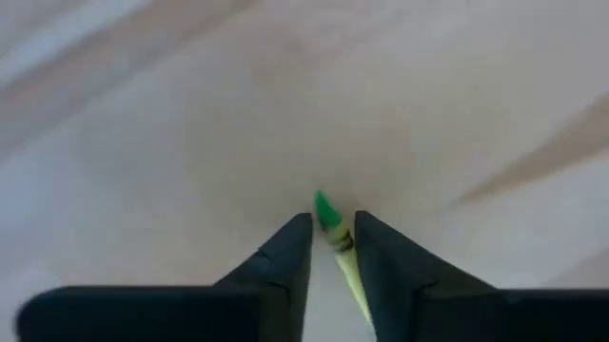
Q: left/right distance from the fingertips to the green crayon at <330, 220>
(Unit: meters)
A: 0.002 m left
Q: To aim straight at the green crayon at <330, 220>, how far up or down in the gripper's frame should the gripper travel? (Unit: meters)
A: 0.006 m up
